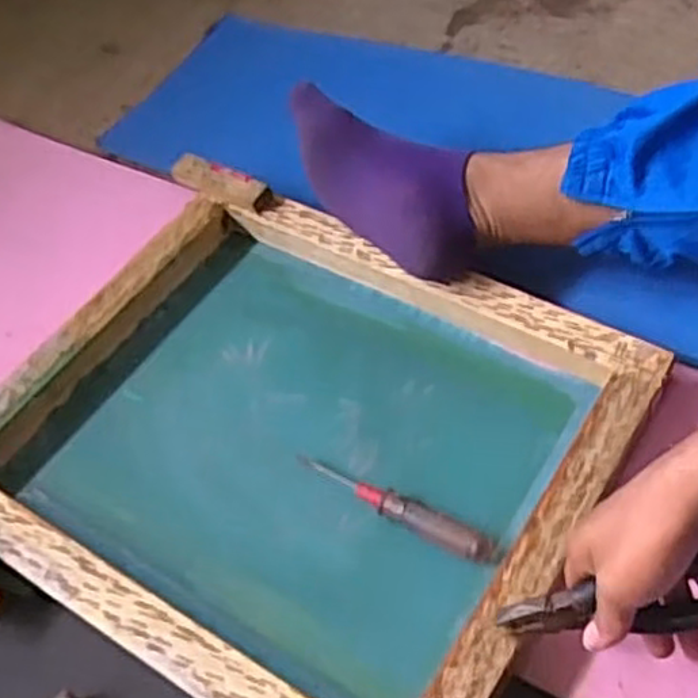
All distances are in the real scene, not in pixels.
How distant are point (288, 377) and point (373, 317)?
90 mm

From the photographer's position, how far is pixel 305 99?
0.78 m

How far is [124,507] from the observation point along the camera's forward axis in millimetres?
720

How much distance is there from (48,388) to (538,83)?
553 mm

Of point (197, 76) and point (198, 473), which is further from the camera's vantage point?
point (197, 76)

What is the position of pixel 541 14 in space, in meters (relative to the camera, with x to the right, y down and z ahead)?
(0.222, -0.387, 0.982)

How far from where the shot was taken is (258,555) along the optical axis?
675 mm

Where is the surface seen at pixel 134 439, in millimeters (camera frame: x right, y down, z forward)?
(-167, 70, 756)

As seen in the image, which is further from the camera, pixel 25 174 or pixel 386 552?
pixel 25 174

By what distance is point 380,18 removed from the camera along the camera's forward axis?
1.05 meters

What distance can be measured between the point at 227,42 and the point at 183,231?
0.26 metres

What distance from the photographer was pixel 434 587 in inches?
24.78

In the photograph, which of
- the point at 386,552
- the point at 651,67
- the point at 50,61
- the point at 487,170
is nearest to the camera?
the point at 386,552

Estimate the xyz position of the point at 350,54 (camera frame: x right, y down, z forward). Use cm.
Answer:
(0.3, -31.7, 94.4)

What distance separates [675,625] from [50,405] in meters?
0.52

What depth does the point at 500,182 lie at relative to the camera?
0.71m

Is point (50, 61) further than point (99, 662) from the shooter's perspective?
Yes

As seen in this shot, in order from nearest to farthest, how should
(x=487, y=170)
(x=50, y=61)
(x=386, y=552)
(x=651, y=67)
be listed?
(x=386, y=552) < (x=487, y=170) < (x=651, y=67) < (x=50, y=61)

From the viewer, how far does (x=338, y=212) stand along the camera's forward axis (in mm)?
795

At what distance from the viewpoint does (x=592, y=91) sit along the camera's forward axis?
874 mm

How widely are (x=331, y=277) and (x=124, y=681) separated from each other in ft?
1.16

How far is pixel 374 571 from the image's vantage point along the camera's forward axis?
64.6cm

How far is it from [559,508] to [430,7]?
68.6 centimetres
